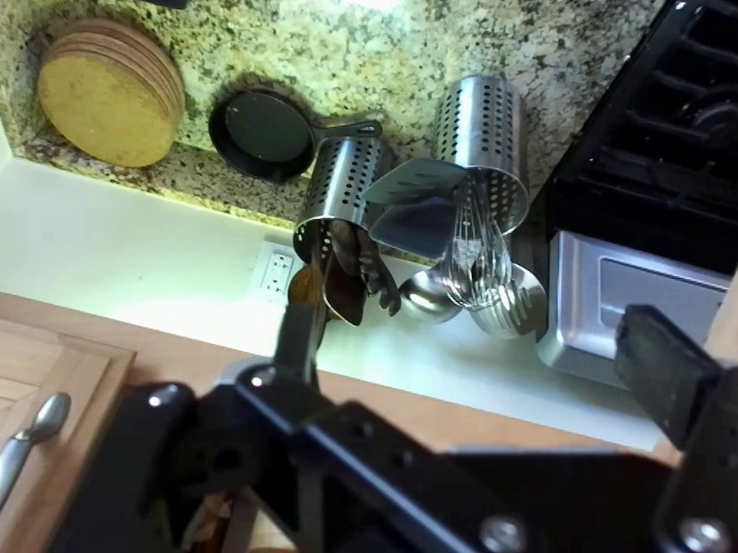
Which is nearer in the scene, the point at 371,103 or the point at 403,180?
the point at 403,180

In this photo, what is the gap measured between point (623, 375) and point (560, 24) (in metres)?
0.619

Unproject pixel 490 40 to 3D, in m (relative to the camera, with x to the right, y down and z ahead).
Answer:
(0.148, -0.288, 0.690)

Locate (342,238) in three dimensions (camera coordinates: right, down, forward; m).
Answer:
(-0.033, -0.047, 0.690)

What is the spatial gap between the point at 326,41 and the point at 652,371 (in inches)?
26.55

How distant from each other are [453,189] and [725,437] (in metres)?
0.543

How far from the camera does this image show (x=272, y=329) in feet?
2.487

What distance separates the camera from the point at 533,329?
68.9cm

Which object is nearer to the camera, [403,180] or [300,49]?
[403,180]

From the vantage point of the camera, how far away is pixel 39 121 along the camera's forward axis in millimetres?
817

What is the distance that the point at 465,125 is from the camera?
670mm

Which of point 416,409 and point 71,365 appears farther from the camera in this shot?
point 416,409

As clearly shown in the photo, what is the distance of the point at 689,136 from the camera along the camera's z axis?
2.439ft

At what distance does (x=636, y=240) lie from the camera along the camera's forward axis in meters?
0.809

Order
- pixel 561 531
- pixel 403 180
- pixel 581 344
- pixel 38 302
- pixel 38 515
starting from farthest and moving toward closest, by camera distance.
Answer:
pixel 581 344, pixel 403 180, pixel 38 302, pixel 38 515, pixel 561 531

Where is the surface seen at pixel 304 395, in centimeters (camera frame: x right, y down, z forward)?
(-1.3, 2.3, 10.9)

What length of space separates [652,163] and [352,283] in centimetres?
46.4

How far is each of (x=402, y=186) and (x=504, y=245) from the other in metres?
0.157

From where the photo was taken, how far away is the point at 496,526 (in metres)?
0.070

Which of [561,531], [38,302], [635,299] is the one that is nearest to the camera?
[561,531]

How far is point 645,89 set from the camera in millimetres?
695

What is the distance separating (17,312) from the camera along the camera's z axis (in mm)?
357

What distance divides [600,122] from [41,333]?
26.93 inches
